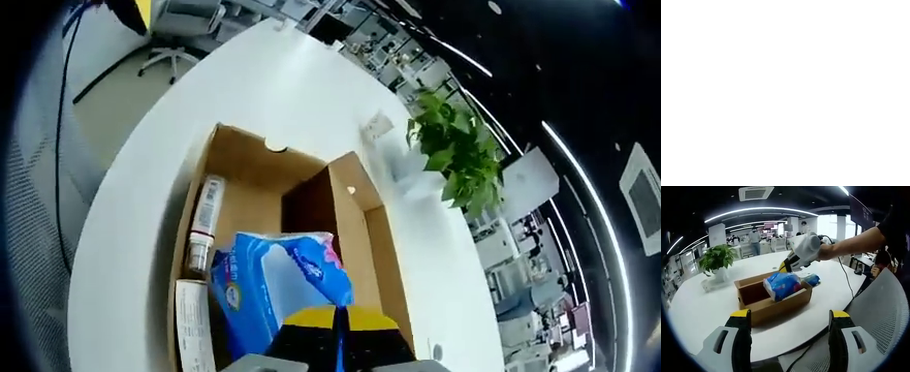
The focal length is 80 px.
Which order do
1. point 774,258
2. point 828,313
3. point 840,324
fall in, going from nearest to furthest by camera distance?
point 840,324 < point 828,313 < point 774,258

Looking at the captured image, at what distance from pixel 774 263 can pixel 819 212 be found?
6.29m

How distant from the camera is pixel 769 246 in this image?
3201mm

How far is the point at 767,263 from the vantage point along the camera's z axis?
0.83 meters

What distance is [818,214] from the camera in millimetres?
4680

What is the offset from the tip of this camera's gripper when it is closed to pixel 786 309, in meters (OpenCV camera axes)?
(-0.006, 0.079, 0.180)

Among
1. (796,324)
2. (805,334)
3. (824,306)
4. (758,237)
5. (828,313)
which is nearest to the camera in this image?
(805,334)

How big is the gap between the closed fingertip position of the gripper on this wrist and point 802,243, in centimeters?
14.9

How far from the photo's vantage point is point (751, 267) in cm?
74.1

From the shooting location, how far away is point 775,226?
10.380ft

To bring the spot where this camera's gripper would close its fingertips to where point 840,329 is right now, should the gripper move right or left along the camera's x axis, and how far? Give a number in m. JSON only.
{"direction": "right", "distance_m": 0.054}

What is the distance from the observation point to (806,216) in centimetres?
524.8

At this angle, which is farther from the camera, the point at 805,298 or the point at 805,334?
the point at 805,298

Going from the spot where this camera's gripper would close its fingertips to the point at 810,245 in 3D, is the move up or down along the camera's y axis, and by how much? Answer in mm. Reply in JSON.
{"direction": "up", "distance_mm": 121}

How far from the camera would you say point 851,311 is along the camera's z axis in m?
0.28

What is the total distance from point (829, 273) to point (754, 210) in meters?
5.45

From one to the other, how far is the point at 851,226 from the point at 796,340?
5.88 meters

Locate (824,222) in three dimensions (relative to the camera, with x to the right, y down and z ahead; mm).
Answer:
(2613, -3999, 4723)

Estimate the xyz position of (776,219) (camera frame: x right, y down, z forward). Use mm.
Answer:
(-1029, -4921, 5810)

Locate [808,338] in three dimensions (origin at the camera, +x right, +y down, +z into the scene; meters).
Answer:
(0.067, 0.211, 0.220)

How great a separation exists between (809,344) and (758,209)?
5.36m

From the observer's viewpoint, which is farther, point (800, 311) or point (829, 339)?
point (800, 311)

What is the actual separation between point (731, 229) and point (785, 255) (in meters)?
6.63

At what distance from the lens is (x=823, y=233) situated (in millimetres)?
5114

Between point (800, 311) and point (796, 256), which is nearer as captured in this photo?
point (796, 256)

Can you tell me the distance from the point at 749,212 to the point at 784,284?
565.4 centimetres

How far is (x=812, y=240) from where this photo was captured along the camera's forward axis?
170 millimetres
